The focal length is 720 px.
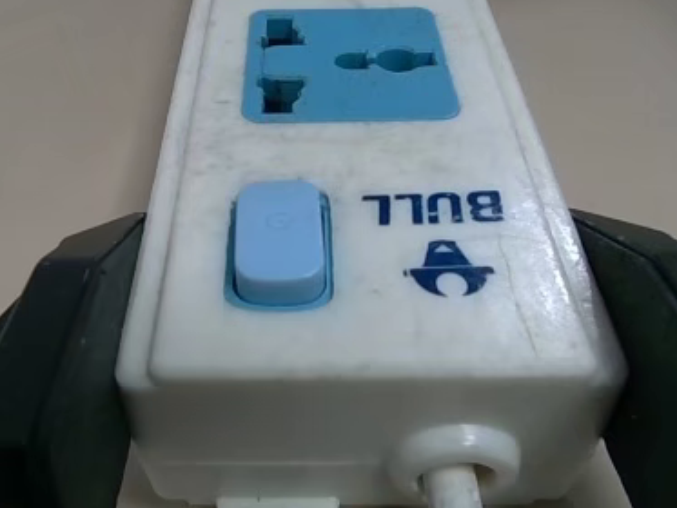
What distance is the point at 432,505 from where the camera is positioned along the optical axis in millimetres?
84

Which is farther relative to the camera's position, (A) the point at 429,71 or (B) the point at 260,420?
(A) the point at 429,71

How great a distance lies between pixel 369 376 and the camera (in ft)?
0.25

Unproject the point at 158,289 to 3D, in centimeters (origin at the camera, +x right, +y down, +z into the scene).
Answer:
(-2.1, 0.4, 8.3)

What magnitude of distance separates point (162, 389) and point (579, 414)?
46mm

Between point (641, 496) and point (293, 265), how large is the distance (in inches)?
1.75

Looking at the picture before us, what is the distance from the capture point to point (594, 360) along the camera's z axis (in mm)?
79

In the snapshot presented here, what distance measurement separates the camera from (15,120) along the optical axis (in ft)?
0.52

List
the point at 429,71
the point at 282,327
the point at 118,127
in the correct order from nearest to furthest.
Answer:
the point at 282,327
the point at 429,71
the point at 118,127

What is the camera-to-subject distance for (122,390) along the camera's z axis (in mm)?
77

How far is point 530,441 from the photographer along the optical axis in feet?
0.28

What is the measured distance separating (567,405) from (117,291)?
0.05m

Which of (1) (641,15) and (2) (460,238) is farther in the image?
(1) (641,15)

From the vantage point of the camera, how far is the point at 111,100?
0.16 metres

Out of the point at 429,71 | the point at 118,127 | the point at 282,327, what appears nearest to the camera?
the point at 282,327

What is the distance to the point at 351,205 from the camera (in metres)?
0.09

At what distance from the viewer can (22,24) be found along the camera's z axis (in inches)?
7.26

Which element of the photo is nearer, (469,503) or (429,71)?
(469,503)

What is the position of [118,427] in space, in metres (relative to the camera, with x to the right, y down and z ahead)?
(-0.025, 0.019, 0.080)

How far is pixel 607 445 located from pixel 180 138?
67 millimetres

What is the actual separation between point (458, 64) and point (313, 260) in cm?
5.0

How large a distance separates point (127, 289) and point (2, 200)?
0.07m

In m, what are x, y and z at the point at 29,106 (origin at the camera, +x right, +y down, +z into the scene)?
(-0.072, -0.035, 0.160)
